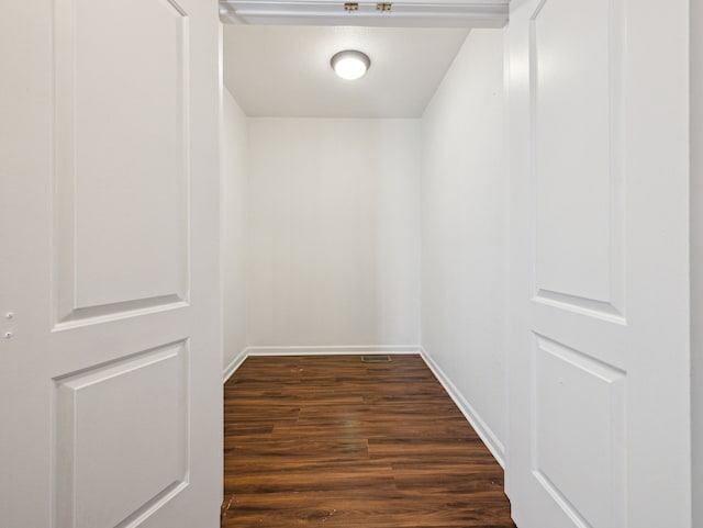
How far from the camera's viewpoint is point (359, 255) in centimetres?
344

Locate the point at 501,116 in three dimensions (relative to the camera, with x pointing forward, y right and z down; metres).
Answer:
(1.65, 0.76, -0.74)

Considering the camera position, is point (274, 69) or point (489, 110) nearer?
point (489, 110)

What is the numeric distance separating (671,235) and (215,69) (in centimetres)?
137

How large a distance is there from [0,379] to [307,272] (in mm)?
2776

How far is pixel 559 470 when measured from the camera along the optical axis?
0.99 m

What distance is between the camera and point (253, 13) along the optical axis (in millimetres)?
1242

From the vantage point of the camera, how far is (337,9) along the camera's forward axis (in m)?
1.23

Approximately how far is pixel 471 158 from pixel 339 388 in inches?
75.2

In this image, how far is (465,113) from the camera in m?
2.16

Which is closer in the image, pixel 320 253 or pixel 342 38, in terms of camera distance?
pixel 342 38

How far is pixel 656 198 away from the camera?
67 cm

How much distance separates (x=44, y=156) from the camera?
0.72m

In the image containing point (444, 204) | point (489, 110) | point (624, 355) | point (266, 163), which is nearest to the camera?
point (624, 355)

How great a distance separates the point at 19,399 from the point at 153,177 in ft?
1.99

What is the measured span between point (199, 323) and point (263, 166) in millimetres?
2620

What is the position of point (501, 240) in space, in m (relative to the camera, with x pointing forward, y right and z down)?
(1.66, 0.76, -0.12)

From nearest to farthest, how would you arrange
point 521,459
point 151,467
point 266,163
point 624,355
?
point 624,355 < point 151,467 < point 521,459 < point 266,163

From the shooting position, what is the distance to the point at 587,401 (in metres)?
0.88

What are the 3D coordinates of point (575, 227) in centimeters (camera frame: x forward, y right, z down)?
(91, 62, -10)

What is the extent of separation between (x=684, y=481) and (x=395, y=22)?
1.60 m

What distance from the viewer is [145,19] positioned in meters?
0.92

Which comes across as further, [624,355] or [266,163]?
[266,163]
